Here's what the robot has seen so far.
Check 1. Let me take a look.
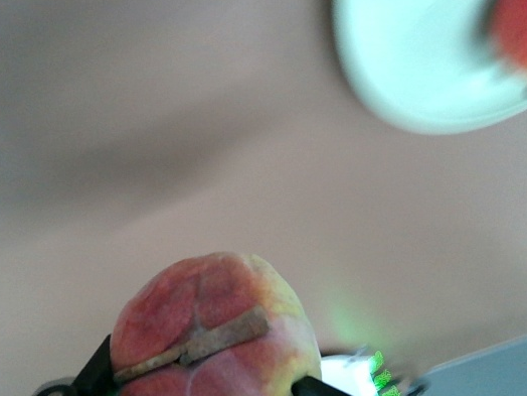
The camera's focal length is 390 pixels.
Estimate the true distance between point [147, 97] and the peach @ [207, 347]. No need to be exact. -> Straight-line distance, point [147, 97] to the peach @ [207, 347]: 18 centimeters.
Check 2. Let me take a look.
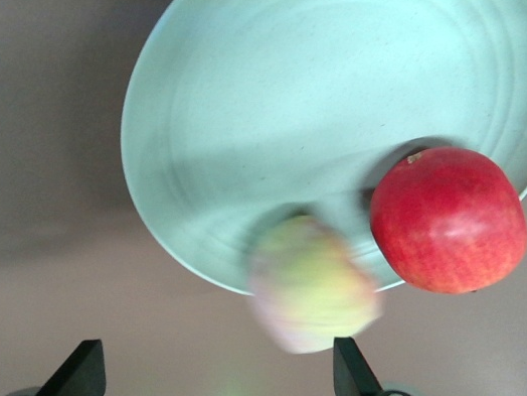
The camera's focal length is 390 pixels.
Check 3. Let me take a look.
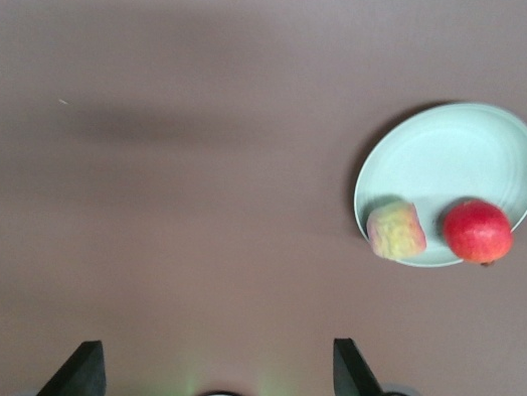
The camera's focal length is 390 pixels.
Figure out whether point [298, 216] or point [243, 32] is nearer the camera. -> In the comparison between point [243, 32] and point [298, 216], the closer to the camera is point [243, 32].
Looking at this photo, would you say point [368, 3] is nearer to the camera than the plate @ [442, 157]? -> Yes
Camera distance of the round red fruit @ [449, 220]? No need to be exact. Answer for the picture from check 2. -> The distance between the lens and the round red fruit @ [449, 220] is 19 centimeters.
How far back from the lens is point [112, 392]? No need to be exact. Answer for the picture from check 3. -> The distance from the camera to point [112, 392] is 73 centimeters.
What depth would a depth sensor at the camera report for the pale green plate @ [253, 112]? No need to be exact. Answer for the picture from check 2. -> The pale green plate @ [253, 112] sits 21 centimeters from the camera.
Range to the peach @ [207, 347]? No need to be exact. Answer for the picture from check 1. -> The distance between the lens and the peach @ [207, 347] is 14 centimeters.
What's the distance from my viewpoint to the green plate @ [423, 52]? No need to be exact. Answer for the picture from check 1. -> Along the camera's viewing axis, the green plate @ [423, 52] is 28 centimeters out.
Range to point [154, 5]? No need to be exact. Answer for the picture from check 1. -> The distance between the lens and point [154, 5] is 22 centimeters.
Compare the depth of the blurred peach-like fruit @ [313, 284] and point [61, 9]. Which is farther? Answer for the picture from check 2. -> Between point [61, 9] and the blurred peach-like fruit @ [313, 284], the one that lies farther from the camera is the blurred peach-like fruit @ [313, 284].
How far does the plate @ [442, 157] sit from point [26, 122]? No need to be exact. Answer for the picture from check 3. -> Point [26, 122] and the plate @ [442, 157] are 54 centimeters apart.
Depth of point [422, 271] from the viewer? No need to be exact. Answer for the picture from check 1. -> The depth of point [422, 271] is 48 centimeters.
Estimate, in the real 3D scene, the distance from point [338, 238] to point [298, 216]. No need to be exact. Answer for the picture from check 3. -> Point [338, 238] and point [298, 216] sit about 7 centimeters from each other.
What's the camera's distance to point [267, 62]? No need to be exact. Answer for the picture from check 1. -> The range from the camera to point [267, 62] is 26 centimeters.
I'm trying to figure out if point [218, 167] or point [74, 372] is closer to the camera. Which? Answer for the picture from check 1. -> Of point [218, 167] and point [74, 372], the lower depth value goes to point [218, 167].
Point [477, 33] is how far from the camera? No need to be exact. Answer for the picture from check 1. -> The range from the camera to point [477, 33] is 28 centimeters.
